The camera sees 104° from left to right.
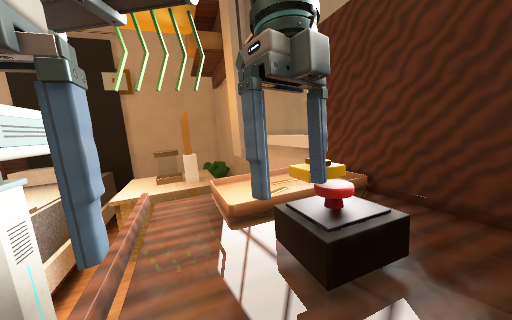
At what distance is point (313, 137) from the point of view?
0.781 feet

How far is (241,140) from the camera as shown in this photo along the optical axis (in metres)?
1.605

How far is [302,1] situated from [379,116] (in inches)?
19.11

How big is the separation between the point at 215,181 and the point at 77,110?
60.7cm

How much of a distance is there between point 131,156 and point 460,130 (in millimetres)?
3203

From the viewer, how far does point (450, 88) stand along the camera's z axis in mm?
406

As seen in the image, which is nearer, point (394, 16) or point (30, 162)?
point (394, 16)

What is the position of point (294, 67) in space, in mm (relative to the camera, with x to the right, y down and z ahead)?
(35, -83, 180)

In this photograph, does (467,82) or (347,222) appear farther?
(467,82)

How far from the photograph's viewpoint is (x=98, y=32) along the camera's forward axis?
244.6 cm

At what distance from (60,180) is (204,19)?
2.363 metres

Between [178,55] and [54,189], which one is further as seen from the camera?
[178,55]

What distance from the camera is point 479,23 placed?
35.7cm

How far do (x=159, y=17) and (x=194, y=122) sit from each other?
6.223 feet

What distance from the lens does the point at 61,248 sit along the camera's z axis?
1369mm

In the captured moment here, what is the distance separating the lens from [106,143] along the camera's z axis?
2.623 meters

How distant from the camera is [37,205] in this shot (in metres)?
1.335

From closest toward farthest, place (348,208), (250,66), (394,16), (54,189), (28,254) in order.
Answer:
1. (250,66)
2. (348,208)
3. (394,16)
4. (28,254)
5. (54,189)

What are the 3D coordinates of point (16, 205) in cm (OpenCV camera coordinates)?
(-62.6, 11.9, 52.5)

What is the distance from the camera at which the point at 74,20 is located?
24.3 centimetres

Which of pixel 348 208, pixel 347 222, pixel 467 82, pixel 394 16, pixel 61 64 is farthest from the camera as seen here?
pixel 394 16

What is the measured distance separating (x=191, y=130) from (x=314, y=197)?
9.669 ft

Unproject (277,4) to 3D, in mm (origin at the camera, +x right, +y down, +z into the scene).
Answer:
(19, -135, 175)
